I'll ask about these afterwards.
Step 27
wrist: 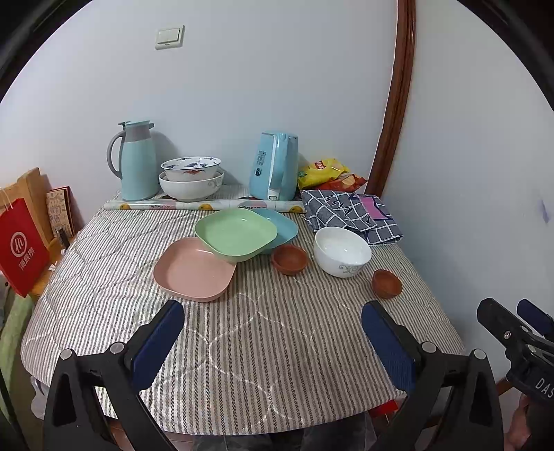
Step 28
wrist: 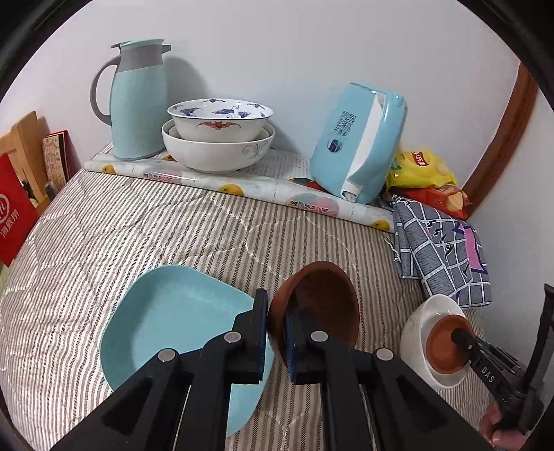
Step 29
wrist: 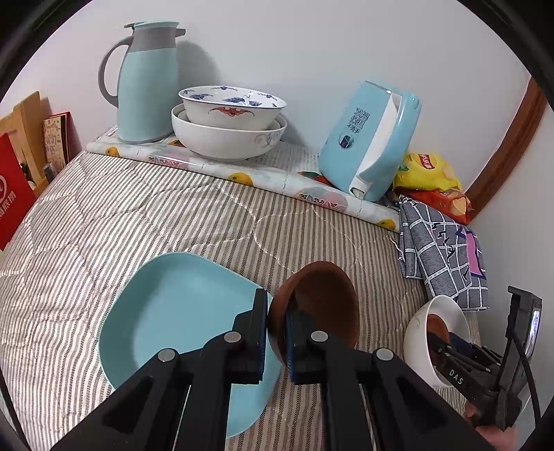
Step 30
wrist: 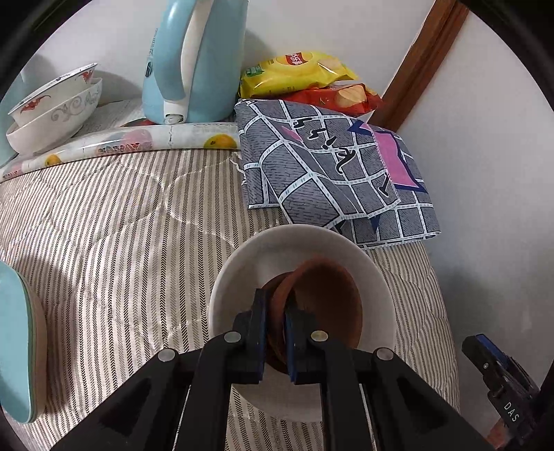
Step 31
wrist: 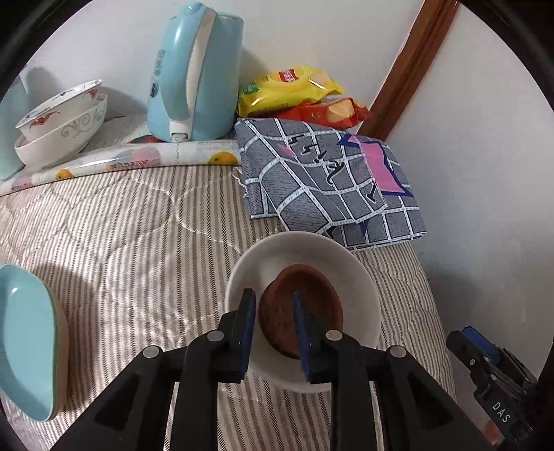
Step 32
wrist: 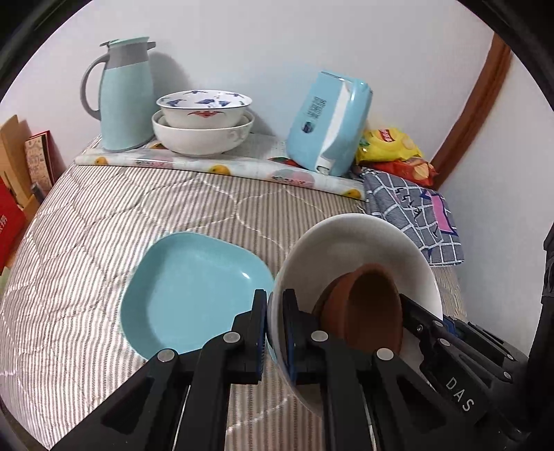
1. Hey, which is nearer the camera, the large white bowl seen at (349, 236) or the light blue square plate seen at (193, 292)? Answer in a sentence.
In this photo, of the large white bowl seen at (349, 236) and the light blue square plate seen at (193, 292), the one closer to the camera is the large white bowl.
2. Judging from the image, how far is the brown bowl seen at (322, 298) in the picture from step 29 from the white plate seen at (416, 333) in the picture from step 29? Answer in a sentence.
The brown bowl seen at (322, 298) in the picture from step 29 and the white plate seen at (416, 333) in the picture from step 29 sit about 15 centimetres from each other.
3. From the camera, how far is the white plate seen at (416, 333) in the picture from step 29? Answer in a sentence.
Relative to the camera, the white plate seen at (416, 333) in the picture from step 29 sits at a depth of 18 centimetres.
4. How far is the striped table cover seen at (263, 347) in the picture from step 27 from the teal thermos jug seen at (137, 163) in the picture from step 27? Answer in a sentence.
The actual distance between the striped table cover seen at (263, 347) in the picture from step 27 and the teal thermos jug seen at (137, 163) in the picture from step 27 is close to 56 centimetres.
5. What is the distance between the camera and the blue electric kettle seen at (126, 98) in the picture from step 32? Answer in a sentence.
Relative to the camera, the blue electric kettle seen at (126, 98) in the picture from step 32 sits at a depth of 25 centimetres.
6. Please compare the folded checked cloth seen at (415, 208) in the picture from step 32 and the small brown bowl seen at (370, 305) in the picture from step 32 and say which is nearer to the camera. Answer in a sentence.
Comparing the folded checked cloth seen at (415, 208) in the picture from step 32 and the small brown bowl seen at (370, 305) in the picture from step 32, the smaller distance from the camera belongs to the small brown bowl.
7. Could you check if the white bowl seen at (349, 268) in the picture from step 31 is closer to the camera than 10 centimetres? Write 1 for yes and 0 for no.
0
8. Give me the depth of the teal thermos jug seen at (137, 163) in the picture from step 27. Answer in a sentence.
The camera depth at the teal thermos jug seen at (137, 163) in the picture from step 27 is 48 centimetres.
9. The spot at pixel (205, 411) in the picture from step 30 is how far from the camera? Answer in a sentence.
The range from the camera to the spot at pixel (205, 411) in the picture from step 30 is 4 centimetres.
